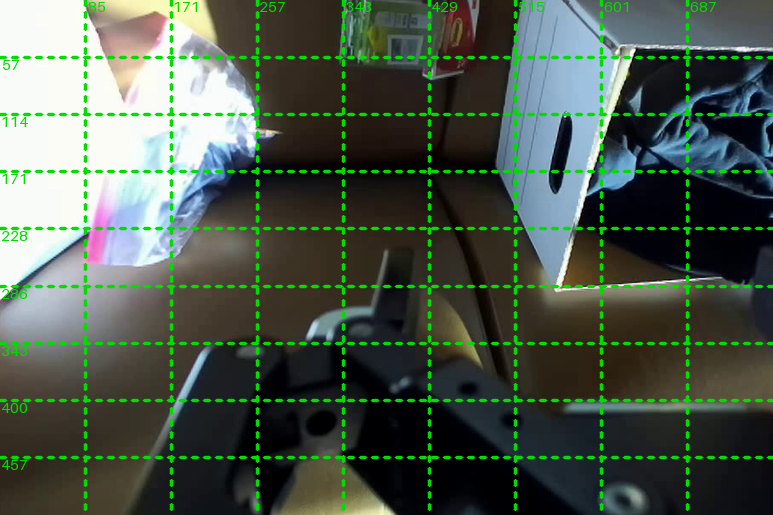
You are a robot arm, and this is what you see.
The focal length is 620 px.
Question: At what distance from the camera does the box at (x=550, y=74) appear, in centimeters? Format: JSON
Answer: {"answer_cm": 71.2}

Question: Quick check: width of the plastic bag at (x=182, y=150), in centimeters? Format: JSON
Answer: {"answer_cm": 12.9}

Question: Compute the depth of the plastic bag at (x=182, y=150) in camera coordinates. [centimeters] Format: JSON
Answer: {"answer_cm": 68.8}

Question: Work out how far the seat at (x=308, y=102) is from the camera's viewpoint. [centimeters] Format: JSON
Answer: {"answer_cm": 77.7}

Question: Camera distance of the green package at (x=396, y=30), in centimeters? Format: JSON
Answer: {"answer_cm": 73.7}

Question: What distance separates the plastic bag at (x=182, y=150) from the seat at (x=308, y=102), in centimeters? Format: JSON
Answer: {"answer_cm": 16.2}

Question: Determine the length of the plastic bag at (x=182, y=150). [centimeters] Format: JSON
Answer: {"answer_cm": 24.5}

